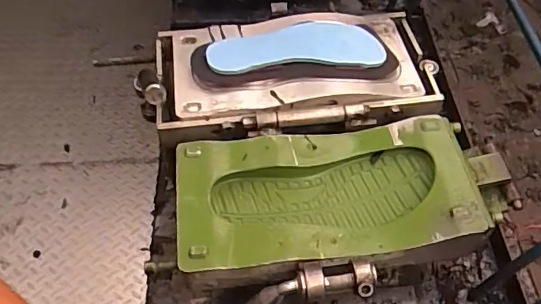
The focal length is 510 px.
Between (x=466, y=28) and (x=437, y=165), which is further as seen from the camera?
(x=466, y=28)

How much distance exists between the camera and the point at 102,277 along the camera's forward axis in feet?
4.474

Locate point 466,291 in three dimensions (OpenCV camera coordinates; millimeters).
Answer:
(261, 187, 664)

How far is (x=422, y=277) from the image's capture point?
0.679 m

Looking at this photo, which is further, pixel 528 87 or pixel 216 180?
pixel 528 87

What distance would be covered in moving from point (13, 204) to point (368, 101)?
121.2 cm

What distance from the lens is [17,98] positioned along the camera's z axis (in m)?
1.789

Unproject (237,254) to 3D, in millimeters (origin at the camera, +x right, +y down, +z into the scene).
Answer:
(-33, 105, 525)

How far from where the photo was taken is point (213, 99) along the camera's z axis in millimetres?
652

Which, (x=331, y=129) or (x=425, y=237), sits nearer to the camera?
(x=425, y=237)

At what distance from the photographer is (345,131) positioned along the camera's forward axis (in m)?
0.636

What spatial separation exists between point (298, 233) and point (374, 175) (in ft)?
0.457

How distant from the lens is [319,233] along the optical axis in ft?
1.788

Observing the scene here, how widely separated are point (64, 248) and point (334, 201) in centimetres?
103.7

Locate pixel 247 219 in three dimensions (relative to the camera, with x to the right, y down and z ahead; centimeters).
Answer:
(-2.6, 7.8, 58.6)

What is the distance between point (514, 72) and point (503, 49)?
7.5 centimetres

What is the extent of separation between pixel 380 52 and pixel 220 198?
0.289m

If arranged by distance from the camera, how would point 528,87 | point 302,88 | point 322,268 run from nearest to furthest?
point 322,268
point 302,88
point 528,87

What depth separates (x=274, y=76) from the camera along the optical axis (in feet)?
2.171

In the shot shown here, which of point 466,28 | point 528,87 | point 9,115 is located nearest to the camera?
point 528,87

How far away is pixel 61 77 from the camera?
177.9 cm

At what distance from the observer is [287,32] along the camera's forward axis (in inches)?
26.96

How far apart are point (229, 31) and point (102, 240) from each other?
0.907 meters
